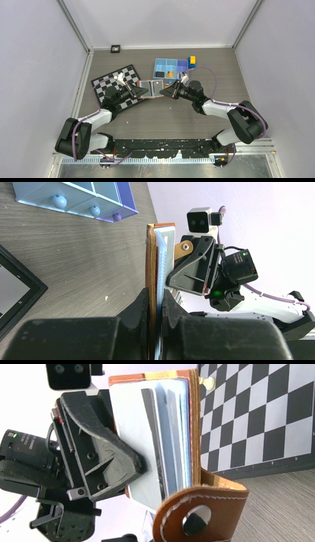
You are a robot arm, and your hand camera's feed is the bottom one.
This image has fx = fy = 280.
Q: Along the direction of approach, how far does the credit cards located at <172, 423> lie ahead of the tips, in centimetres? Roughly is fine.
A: 4
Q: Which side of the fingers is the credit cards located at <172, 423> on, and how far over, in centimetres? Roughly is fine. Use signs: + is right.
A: -1
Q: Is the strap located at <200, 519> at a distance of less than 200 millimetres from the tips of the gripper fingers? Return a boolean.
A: True
